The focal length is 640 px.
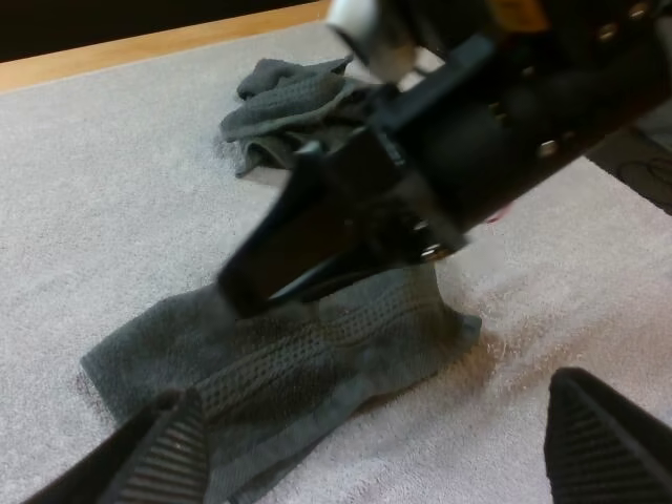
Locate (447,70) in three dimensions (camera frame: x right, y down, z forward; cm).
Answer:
(3.3, -6.5, 21.5)

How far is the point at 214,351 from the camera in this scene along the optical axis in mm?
418

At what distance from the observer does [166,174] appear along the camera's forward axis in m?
0.57

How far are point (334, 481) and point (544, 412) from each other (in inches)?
6.47

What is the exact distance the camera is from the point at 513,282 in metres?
0.55

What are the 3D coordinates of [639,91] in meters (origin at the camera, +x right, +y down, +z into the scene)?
(0.094, -0.056, 0.209)

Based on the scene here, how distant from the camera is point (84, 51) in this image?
0.67 m

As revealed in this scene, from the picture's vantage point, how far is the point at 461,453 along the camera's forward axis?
0.43 metres

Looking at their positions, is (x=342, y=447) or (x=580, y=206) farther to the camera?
(x=580, y=206)

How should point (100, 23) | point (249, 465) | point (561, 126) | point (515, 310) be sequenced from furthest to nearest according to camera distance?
point (100, 23)
point (515, 310)
point (249, 465)
point (561, 126)

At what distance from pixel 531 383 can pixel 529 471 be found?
0.07m

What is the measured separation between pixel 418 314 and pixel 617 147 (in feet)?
2.81

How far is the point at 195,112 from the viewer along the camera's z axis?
63.6 centimetres

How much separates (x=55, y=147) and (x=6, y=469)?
30.0 centimetres

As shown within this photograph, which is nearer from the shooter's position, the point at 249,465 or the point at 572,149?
the point at 572,149

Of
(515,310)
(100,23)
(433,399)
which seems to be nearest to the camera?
(433,399)

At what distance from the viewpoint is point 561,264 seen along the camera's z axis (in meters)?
0.57

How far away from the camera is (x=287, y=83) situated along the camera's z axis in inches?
24.99

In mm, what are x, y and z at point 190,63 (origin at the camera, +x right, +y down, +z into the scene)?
(-171, -215, 692)

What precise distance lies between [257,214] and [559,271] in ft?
0.88

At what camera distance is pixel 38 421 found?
0.40 metres

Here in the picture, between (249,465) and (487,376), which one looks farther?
(487,376)

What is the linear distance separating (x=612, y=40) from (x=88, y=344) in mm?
373
